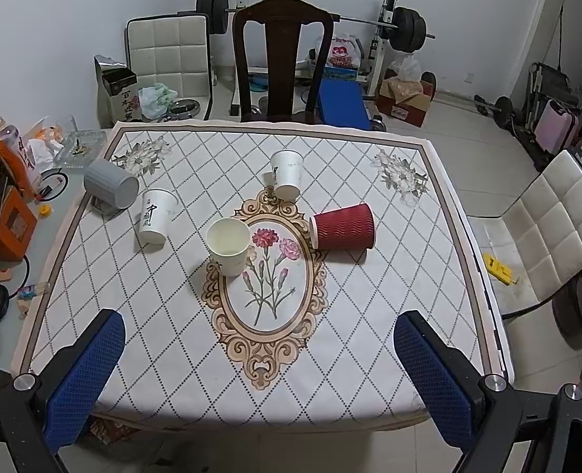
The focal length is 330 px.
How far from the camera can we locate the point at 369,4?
193.4 centimetres

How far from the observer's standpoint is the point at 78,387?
0.250 feet

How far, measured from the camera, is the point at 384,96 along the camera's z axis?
2.18m

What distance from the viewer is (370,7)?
6.402 ft

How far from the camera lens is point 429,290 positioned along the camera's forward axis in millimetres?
590

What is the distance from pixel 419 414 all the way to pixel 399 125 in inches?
85.16

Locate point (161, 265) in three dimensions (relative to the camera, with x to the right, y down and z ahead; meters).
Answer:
(-0.236, 0.055, 0.563)

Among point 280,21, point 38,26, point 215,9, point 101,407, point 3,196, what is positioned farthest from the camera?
point 215,9

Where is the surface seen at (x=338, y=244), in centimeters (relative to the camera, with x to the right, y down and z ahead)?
(8.6, 1.6, 58.6)

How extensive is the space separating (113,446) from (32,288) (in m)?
0.48

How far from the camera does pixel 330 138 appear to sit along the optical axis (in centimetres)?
82.7

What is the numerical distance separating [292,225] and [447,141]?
6.766 ft

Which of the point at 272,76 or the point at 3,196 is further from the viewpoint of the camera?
the point at 272,76

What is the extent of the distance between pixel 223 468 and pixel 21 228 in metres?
0.95

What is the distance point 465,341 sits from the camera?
53.1cm

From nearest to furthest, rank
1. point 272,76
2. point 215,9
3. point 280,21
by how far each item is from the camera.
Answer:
1. point 280,21
2. point 272,76
3. point 215,9

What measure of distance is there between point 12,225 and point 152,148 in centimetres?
39.8

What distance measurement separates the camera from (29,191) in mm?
593

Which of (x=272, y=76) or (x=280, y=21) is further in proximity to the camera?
(x=272, y=76)

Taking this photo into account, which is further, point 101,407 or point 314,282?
point 314,282

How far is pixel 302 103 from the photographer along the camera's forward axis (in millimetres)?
2013

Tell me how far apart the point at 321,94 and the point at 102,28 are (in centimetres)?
130.9

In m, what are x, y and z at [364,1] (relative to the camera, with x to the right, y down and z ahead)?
(0.596, -1.721, 1.910)
